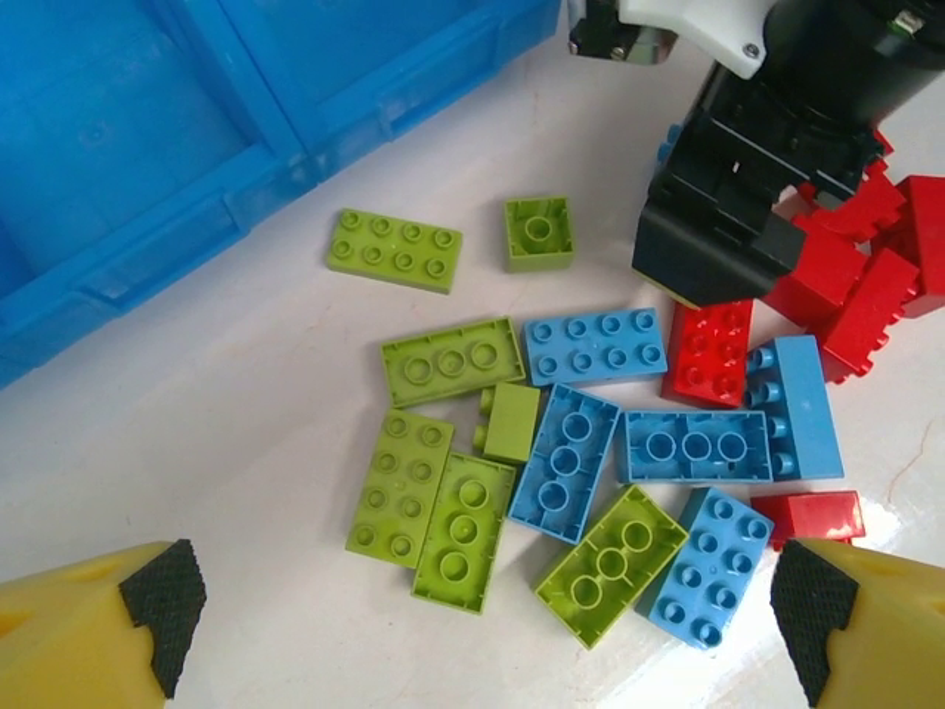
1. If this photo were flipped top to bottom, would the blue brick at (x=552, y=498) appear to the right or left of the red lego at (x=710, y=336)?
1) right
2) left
2) left
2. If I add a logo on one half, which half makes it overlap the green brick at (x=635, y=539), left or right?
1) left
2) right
2) right
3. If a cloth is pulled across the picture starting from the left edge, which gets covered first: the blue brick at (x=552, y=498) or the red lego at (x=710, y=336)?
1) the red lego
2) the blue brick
2) the blue brick
